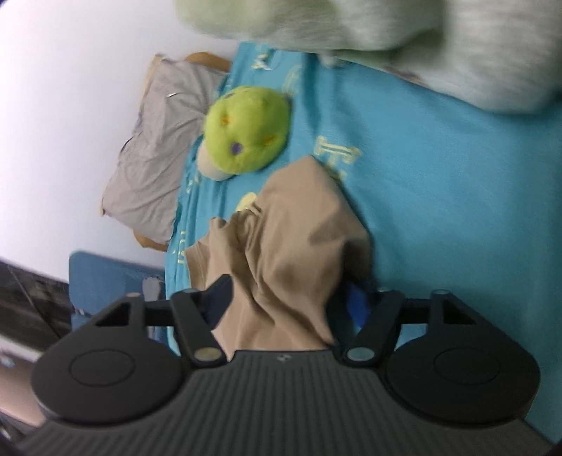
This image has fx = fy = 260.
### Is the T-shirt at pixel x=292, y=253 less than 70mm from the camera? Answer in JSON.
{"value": false}

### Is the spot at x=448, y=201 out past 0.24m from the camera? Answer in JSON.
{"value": false}

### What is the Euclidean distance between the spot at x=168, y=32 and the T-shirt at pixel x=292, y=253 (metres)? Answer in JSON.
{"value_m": 1.145}

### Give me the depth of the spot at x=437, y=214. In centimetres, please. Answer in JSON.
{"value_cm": 12.8}

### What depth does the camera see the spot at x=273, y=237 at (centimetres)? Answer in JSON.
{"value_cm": 22.0}

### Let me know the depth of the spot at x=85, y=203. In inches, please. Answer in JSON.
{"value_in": 37.8}

